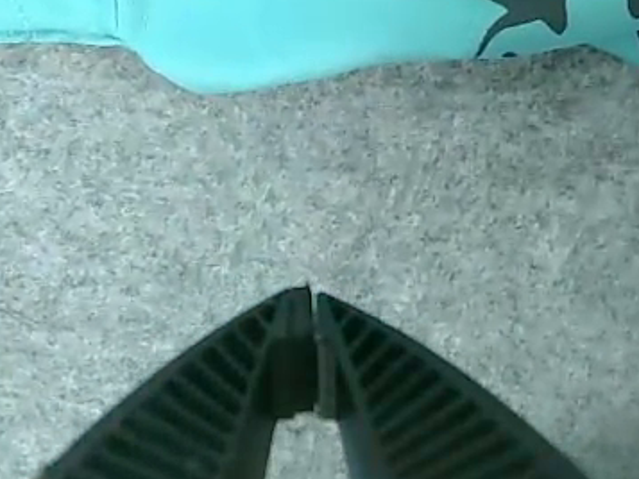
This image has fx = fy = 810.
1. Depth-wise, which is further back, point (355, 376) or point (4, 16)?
point (4, 16)
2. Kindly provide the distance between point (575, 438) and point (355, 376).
0.162 meters
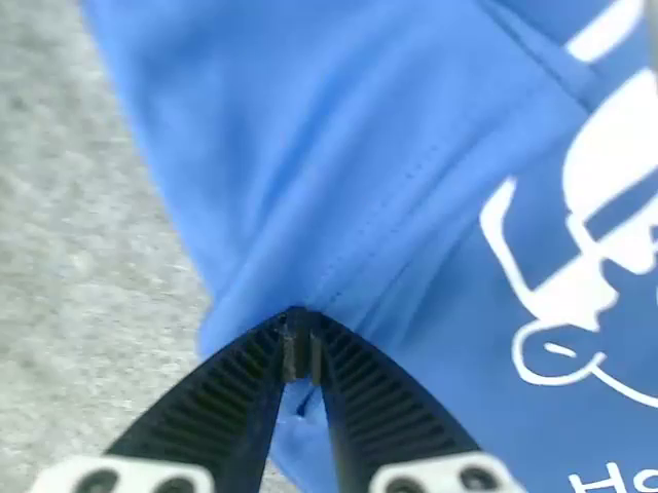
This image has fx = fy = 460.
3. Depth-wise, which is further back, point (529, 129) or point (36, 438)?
point (36, 438)
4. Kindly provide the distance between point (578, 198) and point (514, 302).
0.033 meters
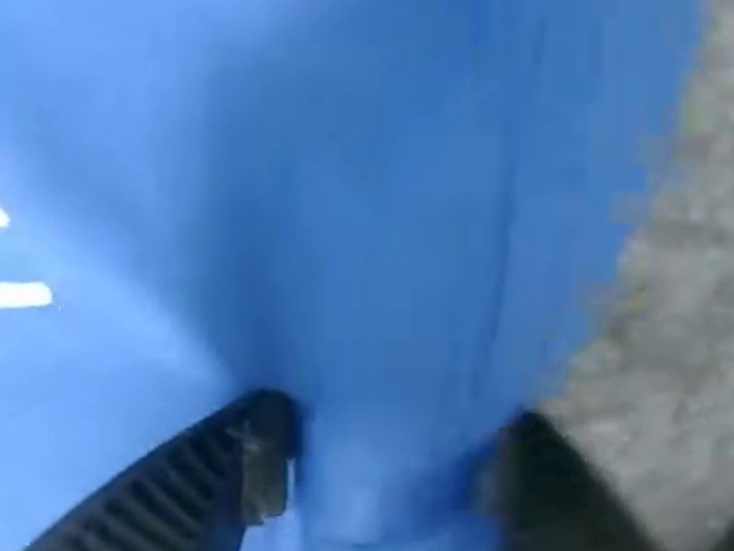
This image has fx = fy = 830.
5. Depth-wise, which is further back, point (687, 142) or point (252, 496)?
point (252, 496)
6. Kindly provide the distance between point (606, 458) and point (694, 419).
0.012 meters
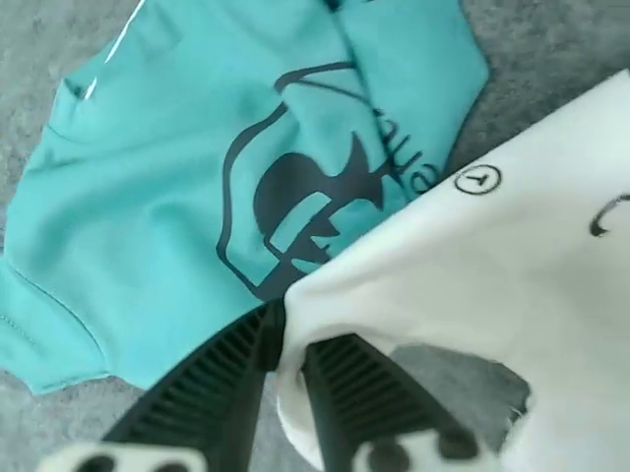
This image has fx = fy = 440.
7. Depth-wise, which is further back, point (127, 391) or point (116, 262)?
point (127, 391)
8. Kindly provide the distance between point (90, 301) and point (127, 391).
0.054 meters
